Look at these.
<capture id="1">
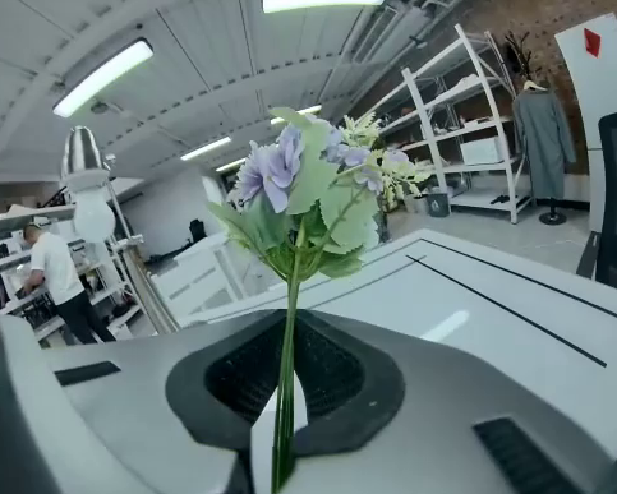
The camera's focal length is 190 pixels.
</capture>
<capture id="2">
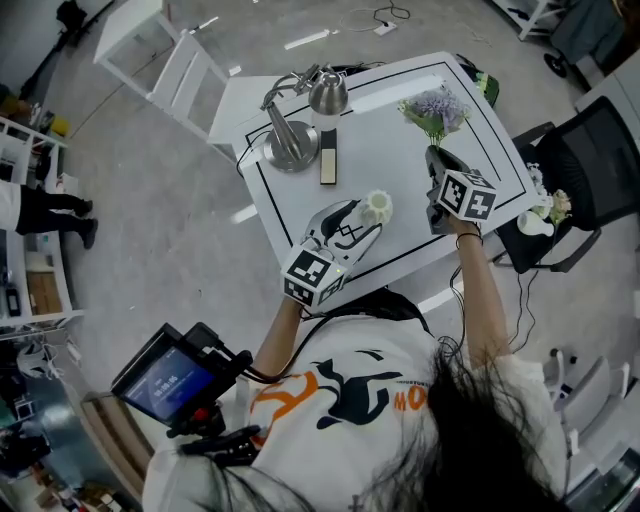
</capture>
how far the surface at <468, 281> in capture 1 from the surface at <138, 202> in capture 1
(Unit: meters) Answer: 6.71
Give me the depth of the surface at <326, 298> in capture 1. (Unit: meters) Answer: 0.39
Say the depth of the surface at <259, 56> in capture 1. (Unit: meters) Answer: 1.79
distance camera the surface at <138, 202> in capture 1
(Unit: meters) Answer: 4.33
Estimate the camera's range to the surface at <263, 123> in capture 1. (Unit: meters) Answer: 3.94
